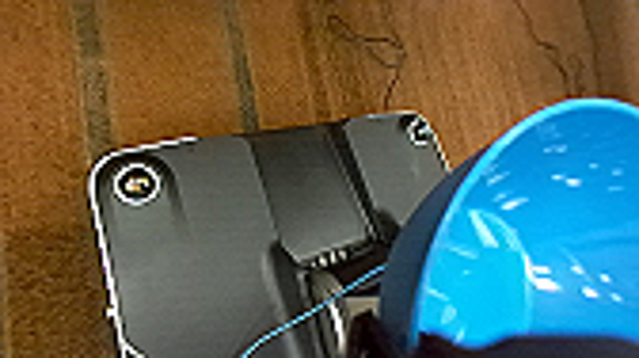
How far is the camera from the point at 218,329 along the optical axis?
1.509 ft

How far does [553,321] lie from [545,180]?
0.244 ft

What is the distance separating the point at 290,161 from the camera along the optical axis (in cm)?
62.2

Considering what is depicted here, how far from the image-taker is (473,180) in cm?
12.2

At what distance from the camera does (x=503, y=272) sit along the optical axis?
17.9 centimetres

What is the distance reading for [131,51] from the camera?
2.551 ft

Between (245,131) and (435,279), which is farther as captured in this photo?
(245,131)

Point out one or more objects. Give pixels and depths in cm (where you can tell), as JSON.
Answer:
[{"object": "blue bowl", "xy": [538, 238], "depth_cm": 17.9}, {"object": "thin blue cable", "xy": [309, 314]}]

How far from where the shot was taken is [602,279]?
17.3 cm

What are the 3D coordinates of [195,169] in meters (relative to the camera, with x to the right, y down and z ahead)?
(-0.181, -0.014, 0.506)

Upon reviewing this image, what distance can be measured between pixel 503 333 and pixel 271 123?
0.785 metres

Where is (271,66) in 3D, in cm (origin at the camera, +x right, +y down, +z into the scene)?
(-12.7, -30.1, 92.2)

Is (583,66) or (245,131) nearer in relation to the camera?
(245,131)

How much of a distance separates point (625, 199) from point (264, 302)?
42.3 centimetres

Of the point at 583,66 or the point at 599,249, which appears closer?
the point at 599,249

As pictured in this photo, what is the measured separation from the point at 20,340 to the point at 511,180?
82.3 cm

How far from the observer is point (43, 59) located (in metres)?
0.696

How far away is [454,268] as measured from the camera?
0.173 meters
